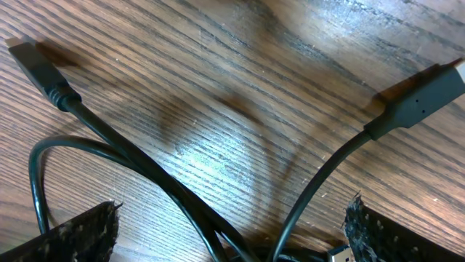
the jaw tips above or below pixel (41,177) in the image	below
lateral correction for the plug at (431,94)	right
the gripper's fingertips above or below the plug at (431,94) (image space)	below
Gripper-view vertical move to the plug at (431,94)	up
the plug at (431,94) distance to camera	0.087 m
